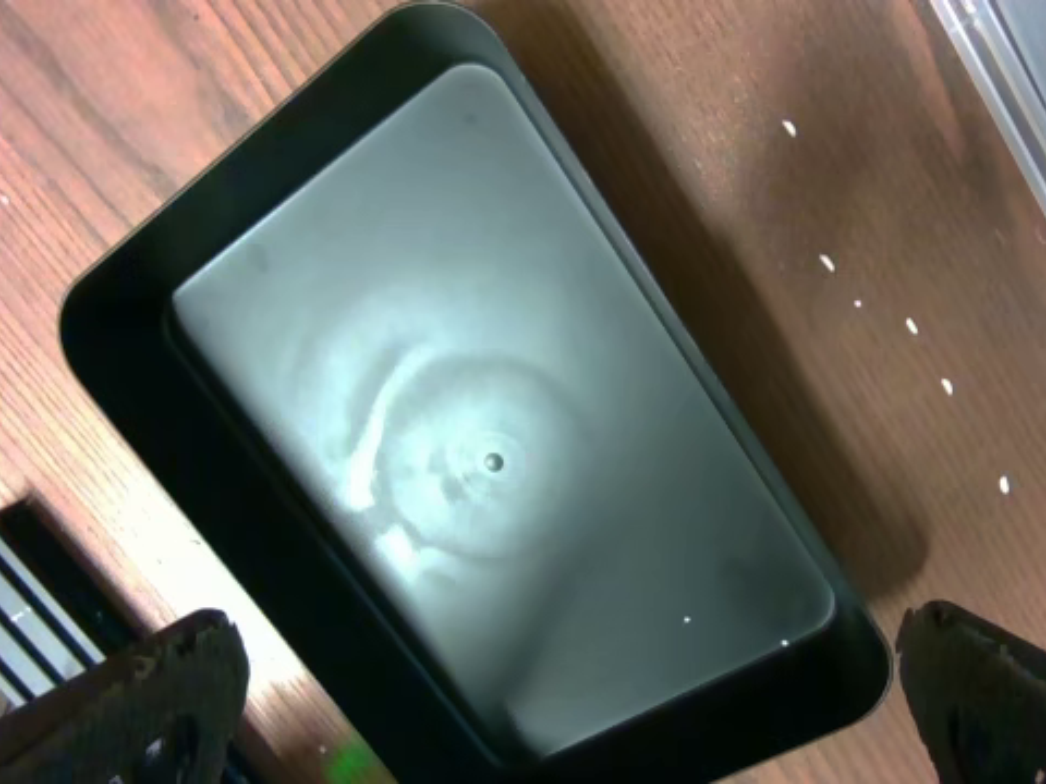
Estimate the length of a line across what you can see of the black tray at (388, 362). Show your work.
Actual size ≈ 18.6 cm
Opposite edges: (258, 600), (683, 327)
Size in pixels = √((683 − 258)² + (600 − 327)²) = 505 px
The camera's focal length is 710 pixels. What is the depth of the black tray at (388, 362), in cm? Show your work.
Distance from the camera = focal length × actual size ÷ size in pixels = 710 × 18.6 ÷ 505 = 26.2 cm
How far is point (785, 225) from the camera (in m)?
0.241
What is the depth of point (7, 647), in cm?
31.2
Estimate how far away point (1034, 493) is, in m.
0.252
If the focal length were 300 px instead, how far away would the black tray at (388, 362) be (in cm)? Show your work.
Distance from the camera = focal length × actual size ÷ size in pixels = 300 × 18.6 ÷ 505 = 11.0 cm
